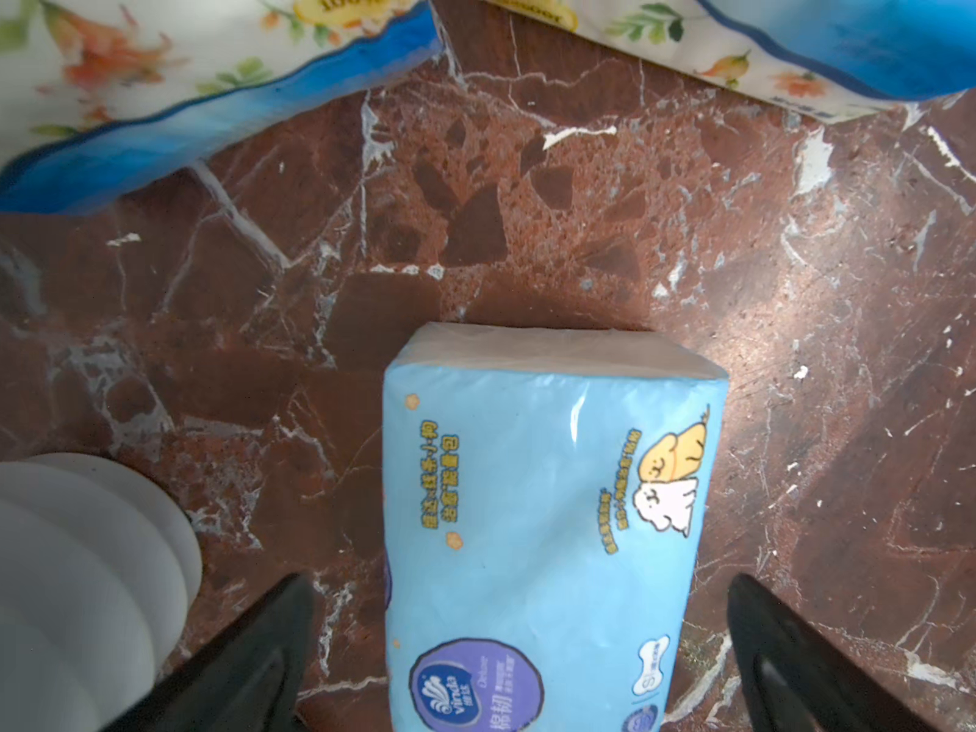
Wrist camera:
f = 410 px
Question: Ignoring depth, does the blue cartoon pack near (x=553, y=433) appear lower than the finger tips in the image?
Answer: no

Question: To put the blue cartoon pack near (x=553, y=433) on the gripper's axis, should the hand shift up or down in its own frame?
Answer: up

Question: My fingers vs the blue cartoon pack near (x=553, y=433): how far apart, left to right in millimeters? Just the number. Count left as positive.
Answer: -8

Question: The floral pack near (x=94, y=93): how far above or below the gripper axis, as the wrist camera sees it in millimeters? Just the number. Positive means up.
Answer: 97

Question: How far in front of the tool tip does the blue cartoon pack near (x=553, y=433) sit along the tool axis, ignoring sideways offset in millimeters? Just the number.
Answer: 28

